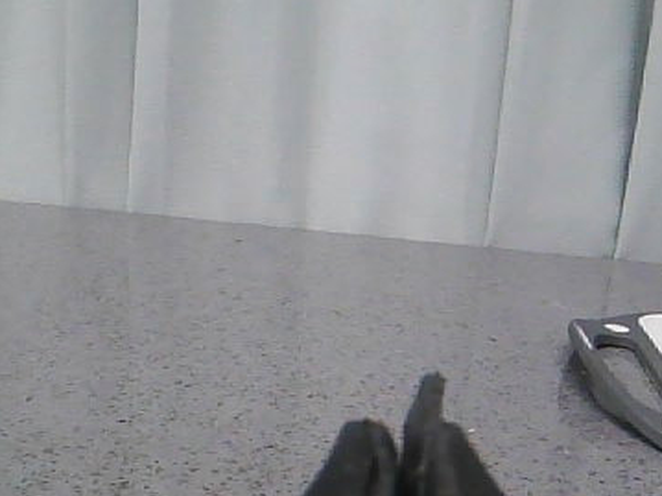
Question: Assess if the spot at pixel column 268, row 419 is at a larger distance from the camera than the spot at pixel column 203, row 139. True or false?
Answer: false

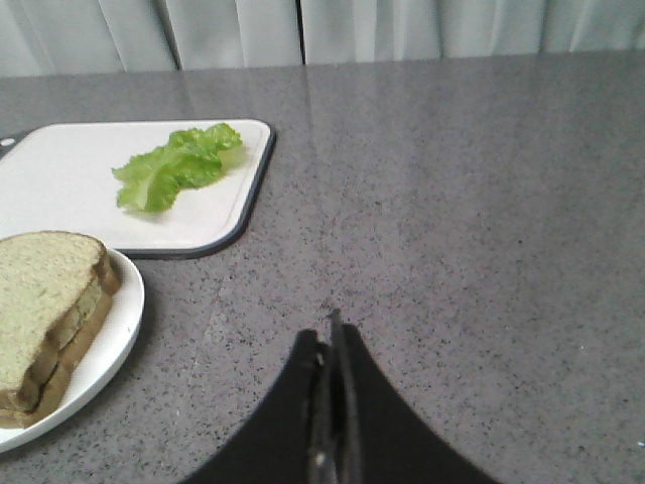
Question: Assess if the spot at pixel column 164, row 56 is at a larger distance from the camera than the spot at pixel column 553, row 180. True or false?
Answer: true

